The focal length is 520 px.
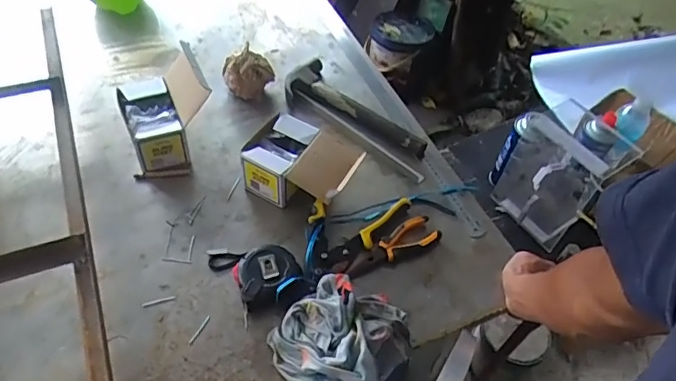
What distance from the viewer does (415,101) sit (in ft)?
6.659

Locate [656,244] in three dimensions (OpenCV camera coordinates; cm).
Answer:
(18.1, 3.1, 29.3)

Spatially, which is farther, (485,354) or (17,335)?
(485,354)

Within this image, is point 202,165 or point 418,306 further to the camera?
point 202,165

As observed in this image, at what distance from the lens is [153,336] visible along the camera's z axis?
0.665 metres

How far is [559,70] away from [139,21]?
1045mm

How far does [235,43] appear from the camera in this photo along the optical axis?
3.432 feet

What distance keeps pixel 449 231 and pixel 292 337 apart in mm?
299

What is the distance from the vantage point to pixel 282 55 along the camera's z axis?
3.405ft

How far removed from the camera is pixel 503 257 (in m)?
0.777

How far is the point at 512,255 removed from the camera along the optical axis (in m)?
0.771

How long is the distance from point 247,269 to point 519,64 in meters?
2.112

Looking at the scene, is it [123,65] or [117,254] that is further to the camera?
[123,65]

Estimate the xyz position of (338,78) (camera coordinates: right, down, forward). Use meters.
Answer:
(0.001, -0.225, 1.038)

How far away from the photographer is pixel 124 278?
0.717m

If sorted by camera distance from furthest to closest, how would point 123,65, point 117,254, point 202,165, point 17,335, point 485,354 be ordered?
point 485,354
point 123,65
point 202,165
point 117,254
point 17,335

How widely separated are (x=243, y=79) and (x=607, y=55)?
93.3cm

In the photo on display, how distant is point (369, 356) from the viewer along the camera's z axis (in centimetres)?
62.8

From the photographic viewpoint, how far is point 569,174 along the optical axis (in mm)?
927

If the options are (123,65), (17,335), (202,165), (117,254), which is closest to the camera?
(17,335)

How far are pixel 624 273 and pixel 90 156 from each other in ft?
2.578

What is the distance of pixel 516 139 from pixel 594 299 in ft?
2.042

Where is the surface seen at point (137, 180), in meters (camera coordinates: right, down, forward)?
(-0.319, -0.015, 0.820)
